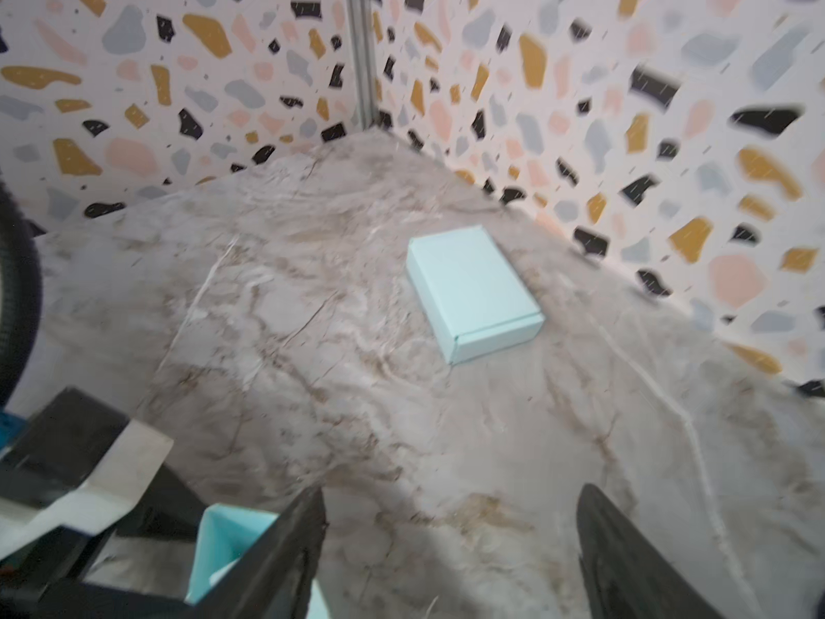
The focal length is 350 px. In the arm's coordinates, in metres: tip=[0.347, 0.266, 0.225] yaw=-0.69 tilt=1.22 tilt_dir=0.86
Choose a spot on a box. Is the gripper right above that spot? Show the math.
Box: at (480, 306)
Where the gripper would land: (430, 598)
Gap right in the image ≈ 0.046 m
Gap up in the image ≈ 0.224 m
Image right, in the arm's axes = (cos(yaw), sin(yaw)) = (cos(-0.69), sin(-0.69)) = (0.771, -0.637)
Image up, in the arm's axes = (-sin(yaw), cos(yaw)) = (0.637, 0.771)
Move = gap right * image right + gap up * image up = 0.046 * (0.771, -0.637) + 0.224 * (0.637, 0.771) = (0.178, 0.143) m
New position = tip + move = (0.347, 0.266) + (0.178, 0.143) = (0.525, 0.409) m
Distance to move = sqrt(0.178^2 + 0.143^2) = 0.228 m
Lined up (within 0.02 m)? 0.228 >= 0.02, so no
